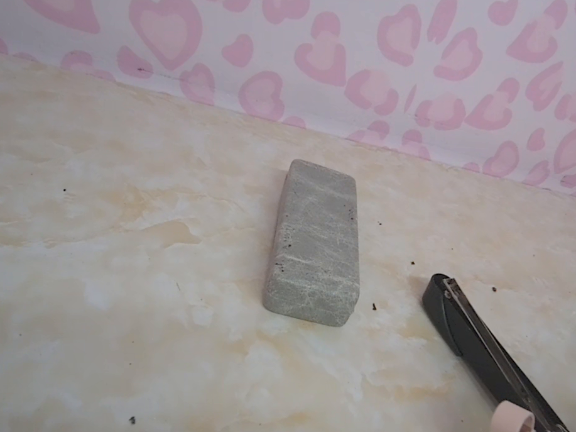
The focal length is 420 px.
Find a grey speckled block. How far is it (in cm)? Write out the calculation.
Position in the image: (312, 281)
Edge pixels: (274, 235), (358, 251)
Apparent span = √((358 - 274)² + (251 - 235)²) = 86 px
Actual span ≈ 6.6 cm
Distance = focal length × actual span / apparent span = 420 × 6.6 / 86 = 32.2 cm
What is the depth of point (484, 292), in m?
0.421
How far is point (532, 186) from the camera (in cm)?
66.4
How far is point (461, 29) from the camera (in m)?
0.529
